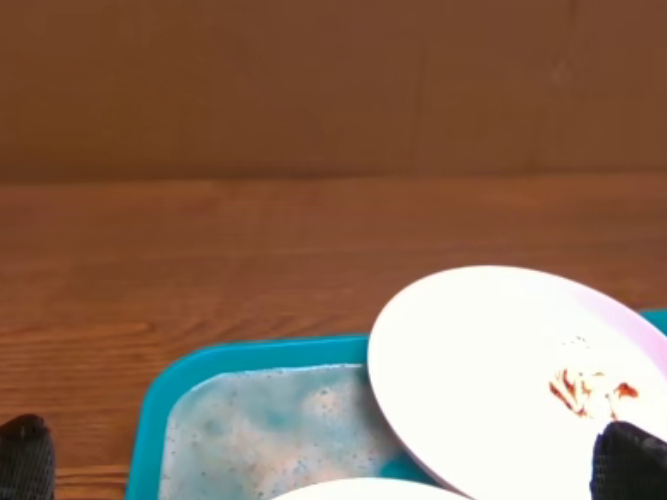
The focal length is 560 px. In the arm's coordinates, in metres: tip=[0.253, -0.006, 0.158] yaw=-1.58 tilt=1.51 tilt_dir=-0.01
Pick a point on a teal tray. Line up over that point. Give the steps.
Teal tray: at (271, 437)
Spot straight below the gripper: below the picture
Error right in the picture ~ -0.023 m
Error up in the picture ~ 0.145 m
Picture right, in the arm's axes = (cos(yaw), sin(yaw)) = (cos(-1.58), sin(-1.58)) = (-0.009, -1.000)
Picture up, in the arm's axes = (-sin(yaw), cos(yaw)) = (1.000, -0.009)
Move = error right * picture right + error up * picture up = -0.023 * (-0.009, -1.000) + 0.145 * (1.000, -0.009) = (0.145, 0.022) m
Target = tip + move = (0.253, -0.006) + (0.145, 0.022) = (0.398, 0.016) m
Length of the move = sqrt(0.145**2 + 0.022**2) = 0.147 m
Already lined up (within 0.02 m)? 0.147 >= 0.02, so no
